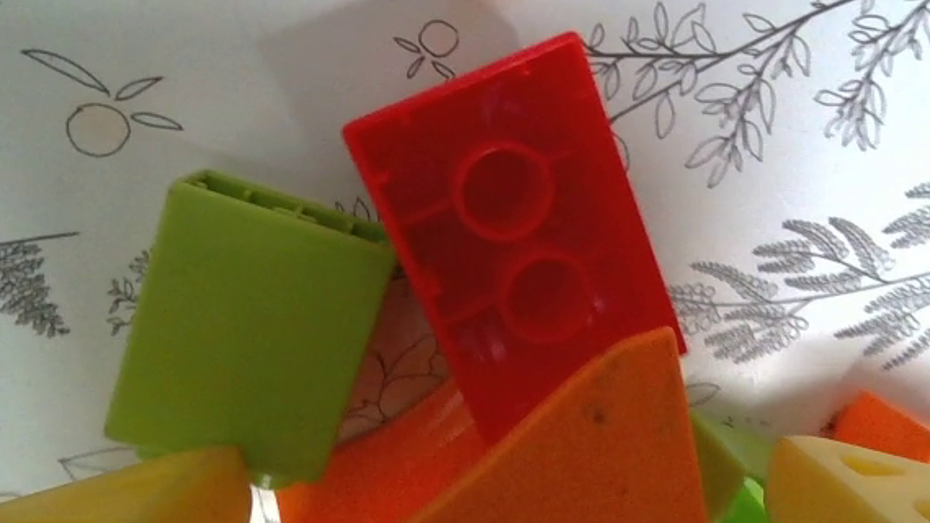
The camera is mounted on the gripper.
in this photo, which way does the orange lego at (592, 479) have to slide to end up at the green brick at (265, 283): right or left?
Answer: Left.
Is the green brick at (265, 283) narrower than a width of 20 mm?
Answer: No.
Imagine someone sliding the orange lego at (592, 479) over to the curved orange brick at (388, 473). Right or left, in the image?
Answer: Left.
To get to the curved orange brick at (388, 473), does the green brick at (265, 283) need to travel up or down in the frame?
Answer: Down.
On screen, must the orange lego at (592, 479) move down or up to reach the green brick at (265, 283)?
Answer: Up.
